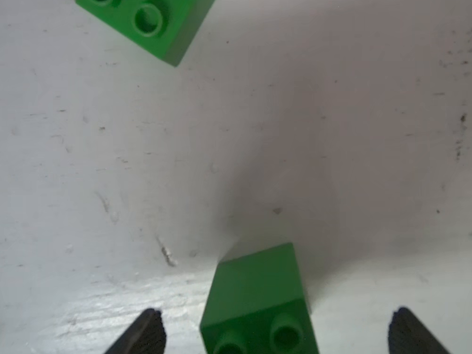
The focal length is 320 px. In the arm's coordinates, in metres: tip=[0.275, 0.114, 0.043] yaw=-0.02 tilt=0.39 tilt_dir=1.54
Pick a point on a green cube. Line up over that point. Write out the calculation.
Green cube: at (263, 334)
Where the gripper would land: (278, 325)
Offset right in the image: about -0.004 m
Offset up in the image: about 0.000 m
Image right, in the arm's axes = (cos(yaw), sin(yaw)) = (cos(-0.02), sin(-0.02)) = (1.000, -0.020)
Image up, in the arm's axes = (-sin(yaw), cos(yaw)) = (0.020, 1.000)
Move = offset right * image right + offset up * image up = -0.004 * (1.000, -0.020) + 0.000 * (0.020, 1.000) = (-0.004, 0.000) m
Target = tip + move = (0.275, 0.114) + (-0.004, 0.000) = (0.271, 0.114) m
Length of the move = sqrt((-0.004)^2 + 0.000^2) = 0.004 m
Already lined up (within 0.02 m)? 0.004 < 0.02, so yes
